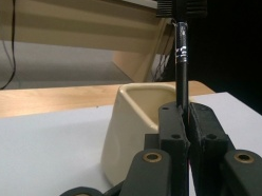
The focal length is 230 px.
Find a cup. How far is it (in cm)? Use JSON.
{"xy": [134, 127], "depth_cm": 20.3}
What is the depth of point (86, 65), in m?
2.114
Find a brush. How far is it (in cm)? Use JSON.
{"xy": [180, 72], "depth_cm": 12.0}
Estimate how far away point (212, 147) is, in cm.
8.0
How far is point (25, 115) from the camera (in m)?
0.308
